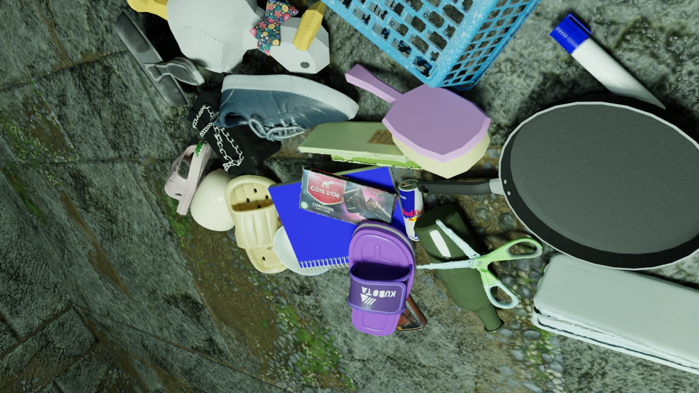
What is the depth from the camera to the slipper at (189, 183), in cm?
103.0
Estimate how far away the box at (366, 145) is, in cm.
72.1
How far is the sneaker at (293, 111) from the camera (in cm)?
73.7
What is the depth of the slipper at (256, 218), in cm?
96.0
